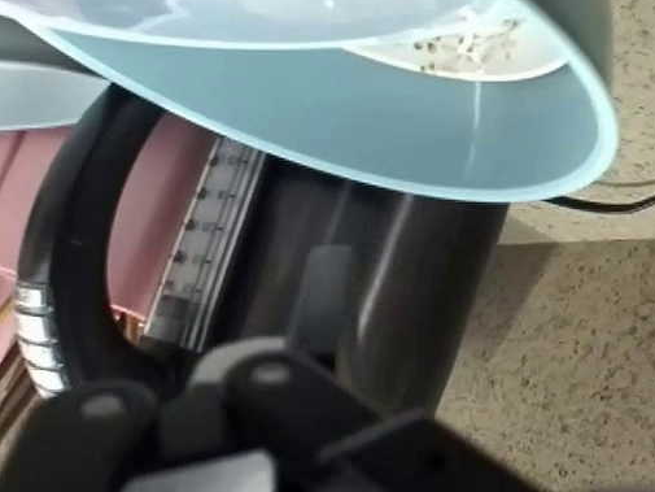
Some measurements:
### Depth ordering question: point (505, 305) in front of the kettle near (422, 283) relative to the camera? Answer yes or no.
no

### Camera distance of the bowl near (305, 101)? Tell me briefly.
Estimated at 38.6 cm.

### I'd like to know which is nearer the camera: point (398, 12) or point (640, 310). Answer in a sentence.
Pretty sure it's point (398, 12).

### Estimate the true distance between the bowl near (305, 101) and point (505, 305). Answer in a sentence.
That's roughly 42.0 cm.

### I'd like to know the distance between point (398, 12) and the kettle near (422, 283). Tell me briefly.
Somewhere around 15.3 cm.

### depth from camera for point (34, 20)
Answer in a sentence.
It's 32.9 cm away.

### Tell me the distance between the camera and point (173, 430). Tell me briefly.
11.7 cm, roughly.

